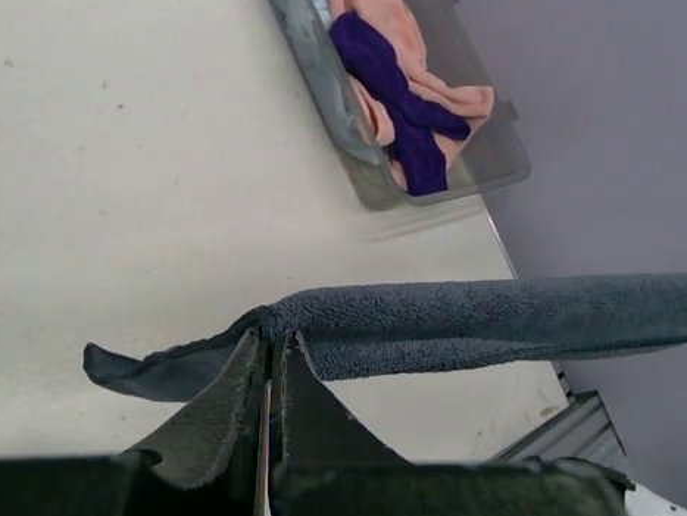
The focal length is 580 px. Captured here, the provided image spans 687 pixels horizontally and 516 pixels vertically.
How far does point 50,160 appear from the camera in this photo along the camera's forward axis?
0.51 metres

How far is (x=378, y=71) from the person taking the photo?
732mm

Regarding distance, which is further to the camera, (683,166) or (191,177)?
(683,166)

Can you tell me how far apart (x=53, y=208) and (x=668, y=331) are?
47.2 centimetres

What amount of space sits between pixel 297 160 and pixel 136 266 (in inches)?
10.10

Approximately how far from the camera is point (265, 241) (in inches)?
24.64

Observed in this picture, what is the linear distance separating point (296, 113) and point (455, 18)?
1.119 ft

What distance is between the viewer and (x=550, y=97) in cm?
86.0

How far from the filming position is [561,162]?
34.10 inches

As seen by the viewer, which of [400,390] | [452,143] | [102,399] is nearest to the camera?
[102,399]

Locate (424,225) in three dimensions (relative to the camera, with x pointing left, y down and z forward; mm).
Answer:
(-110, -45, 799)

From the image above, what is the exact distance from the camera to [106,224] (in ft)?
1.71

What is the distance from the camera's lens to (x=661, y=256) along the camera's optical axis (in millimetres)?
796

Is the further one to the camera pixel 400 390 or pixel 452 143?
pixel 452 143

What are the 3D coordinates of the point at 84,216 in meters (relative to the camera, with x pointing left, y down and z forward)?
(0.238, -0.038, 0.509)

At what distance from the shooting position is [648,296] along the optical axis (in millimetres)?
267

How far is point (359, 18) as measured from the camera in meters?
0.75

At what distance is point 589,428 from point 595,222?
0.30m

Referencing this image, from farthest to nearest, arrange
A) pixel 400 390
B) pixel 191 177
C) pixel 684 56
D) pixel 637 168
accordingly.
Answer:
pixel 637 168
pixel 684 56
pixel 400 390
pixel 191 177

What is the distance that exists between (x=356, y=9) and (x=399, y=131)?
18.3 centimetres

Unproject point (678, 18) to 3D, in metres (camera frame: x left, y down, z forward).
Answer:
(-0.419, -0.301, 0.727)

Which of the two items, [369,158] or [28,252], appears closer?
[28,252]

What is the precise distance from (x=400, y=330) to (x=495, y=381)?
2.065ft
